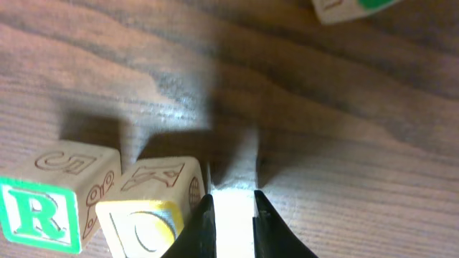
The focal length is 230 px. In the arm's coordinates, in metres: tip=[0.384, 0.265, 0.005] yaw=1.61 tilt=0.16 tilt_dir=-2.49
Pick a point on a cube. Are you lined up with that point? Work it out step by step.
Cube: at (144, 211)
Going straight down, the gripper lands at: (229, 195)
Error right in the picture: about -0.027 m
Error up in the picture: about 0.011 m (measured in the arm's xy plane; from this camera angle, the point appears below the landing spot)
Picture right, in the arm's axes = (cos(yaw), sin(yaw)) = (cos(1.61), sin(1.61)) = (-0.039, 0.999)
Picture up, in the arm's axes = (-sin(yaw), cos(yaw)) = (-0.999, -0.039)
Move = error right * picture right + error up * picture up = -0.027 * (-0.039, 0.999) + 0.011 * (-0.999, -0.039) = (-0.010, -0.027) m
New position = tip + move = (0.384, 0.265) + (-0.010, -0.027) = (0.374, 0.238) m
Distance to move = sqrt((-0.010)^2 + (-0.027)^2) = 0.029 m
Lined up (within 0.02 m)? 0.029 >= 0.02, so no
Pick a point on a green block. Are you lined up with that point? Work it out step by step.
Green block: at (39, 216)
Going straight down, the gripper lands at: (229, 195)
Error right in the picture: about -0.065 m
Error up in the picture: about 0.007 m (measured in the arm's xy plane; from this camera angle, the point appears below the landing spot)
Picture right, in the arm's axes = (cos(yaw), sin(yaw)) = (cos(1.61), sin(1.61)) = (-0.039, 0.999)
Picture up, in the arm's axes = (-sin(yaw), cos(yaw)) = (-0.999, -0.039)
Move = error right * picture right + error up * picture up = -0.065 * (-0.039, 0.999) + 0.007 * (-0.999, -0.039) = (-0.004, -0.065) m
New position = tip + move = (0.384, 0.265) + (-0.004, -0.065) = (0.380, 0.200) m
Distance to move = sqrt((-0.004)^2 + (-0.065)^2) = 0.065 m
Lined up (within 0.02 m)? 0.065 >= 0.02, so no
